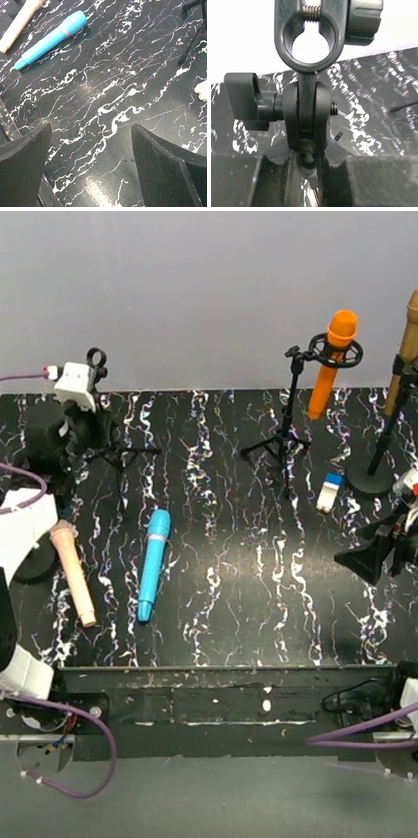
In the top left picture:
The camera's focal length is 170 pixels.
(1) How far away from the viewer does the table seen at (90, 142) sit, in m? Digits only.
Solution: 0.343
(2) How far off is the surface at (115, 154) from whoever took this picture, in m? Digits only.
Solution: 0.325
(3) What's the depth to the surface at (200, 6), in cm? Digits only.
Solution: 42.0
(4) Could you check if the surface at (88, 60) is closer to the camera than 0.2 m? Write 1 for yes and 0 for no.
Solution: 0
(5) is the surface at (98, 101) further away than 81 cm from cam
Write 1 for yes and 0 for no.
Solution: 0
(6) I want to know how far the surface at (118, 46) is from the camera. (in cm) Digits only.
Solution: 42.3
